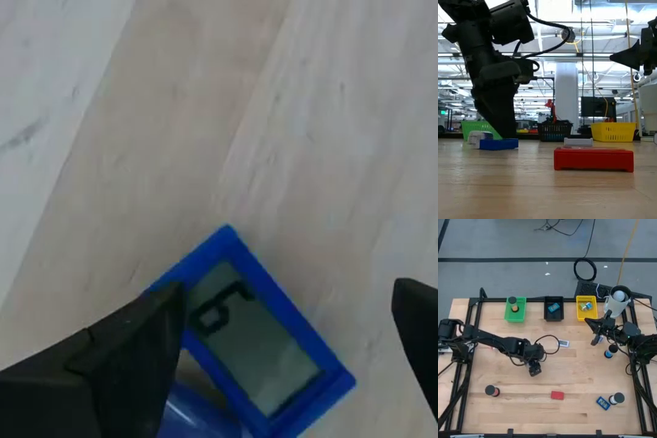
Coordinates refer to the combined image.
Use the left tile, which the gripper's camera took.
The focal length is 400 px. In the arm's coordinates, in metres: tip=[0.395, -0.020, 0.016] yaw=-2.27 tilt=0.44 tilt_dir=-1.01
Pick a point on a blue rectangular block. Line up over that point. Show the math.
Blue rectangular block: at (266, 347)
Spot straight below the gripper: (280, 288)
Offset right in the image ≈ -0.005 m
Offset up in the image ≈ -0.017 m
Image right, in the arm's axes = (cos(yaw), sin(yaw)) = (cos(-2.27), sin(-2.27)) = (-0.644, -0.765)
Image up, in the arm's axes = (-sin(yaw), cos(yaw)) = (0.765, -0.644)
Move = offset right × image right + offset up × image up = -0.005 × (-0.644, -0.765) + (-0.017) × (0.765, -0.644) = (-0.010, 0.015) m
Goal = tip + move = (0.395, -0.020) + (-0.010, 0.015) = (0.385, -0.005) m
Distance to move = √((-0.010)² + 0.015²) = 0.018 m
Already lined up (within 0.02 m)? 0.018 < 0.02, so yes
